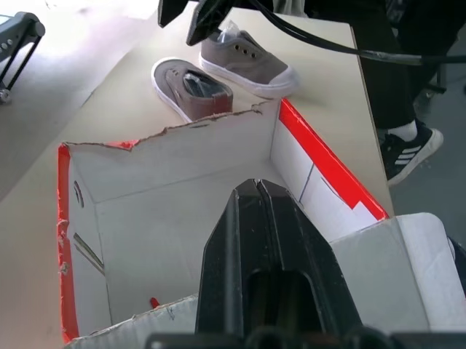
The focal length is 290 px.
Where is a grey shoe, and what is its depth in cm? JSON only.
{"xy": [196, 96], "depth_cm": 30.3}
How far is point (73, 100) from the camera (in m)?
0.359
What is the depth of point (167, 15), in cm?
27.5
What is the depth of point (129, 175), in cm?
24.9
